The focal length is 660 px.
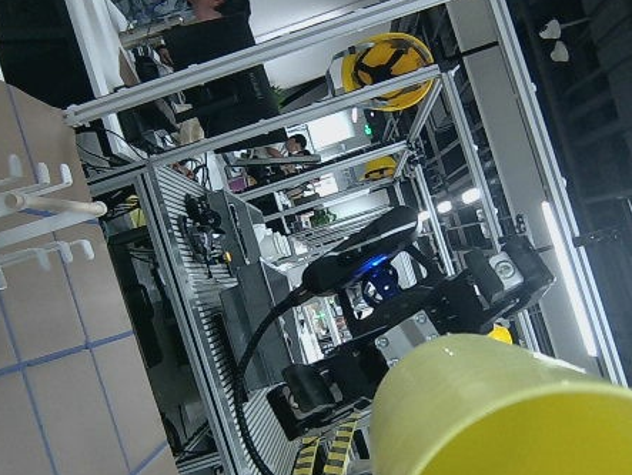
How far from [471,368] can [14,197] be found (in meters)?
0.618

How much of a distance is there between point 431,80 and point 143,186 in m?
0.930

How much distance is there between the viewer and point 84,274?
48.50 inches

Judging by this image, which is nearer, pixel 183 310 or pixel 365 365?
pixel 365 365

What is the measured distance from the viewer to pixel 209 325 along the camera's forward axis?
2026 millimetres

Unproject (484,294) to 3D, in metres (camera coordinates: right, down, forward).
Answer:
(0.083, 0.028, 0.324)

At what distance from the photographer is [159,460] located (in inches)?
50.53

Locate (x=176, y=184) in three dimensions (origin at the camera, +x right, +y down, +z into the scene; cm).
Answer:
(-45.3, -17.0, 217.2)

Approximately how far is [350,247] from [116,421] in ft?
2.915

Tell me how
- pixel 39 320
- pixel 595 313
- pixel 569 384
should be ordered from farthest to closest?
1. pixel 595 313
2. pixel 39 320
3. pixel 569 384

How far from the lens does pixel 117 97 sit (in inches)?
53.77

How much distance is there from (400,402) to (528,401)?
0.049 meters

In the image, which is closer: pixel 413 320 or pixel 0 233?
pixel 413 320

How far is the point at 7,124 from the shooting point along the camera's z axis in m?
1.121

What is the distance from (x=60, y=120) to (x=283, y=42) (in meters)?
0.478

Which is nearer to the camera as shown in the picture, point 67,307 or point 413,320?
point 413,320

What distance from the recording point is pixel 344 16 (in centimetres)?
139.3

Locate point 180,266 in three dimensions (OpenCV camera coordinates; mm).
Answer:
(-401, 85, 1967)

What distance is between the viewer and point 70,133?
1.390 meters

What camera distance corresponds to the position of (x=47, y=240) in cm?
109.4

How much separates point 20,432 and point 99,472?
0.702 ft

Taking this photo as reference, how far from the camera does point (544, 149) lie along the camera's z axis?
1.411 m

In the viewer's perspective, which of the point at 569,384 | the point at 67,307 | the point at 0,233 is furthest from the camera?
the point at 67,307
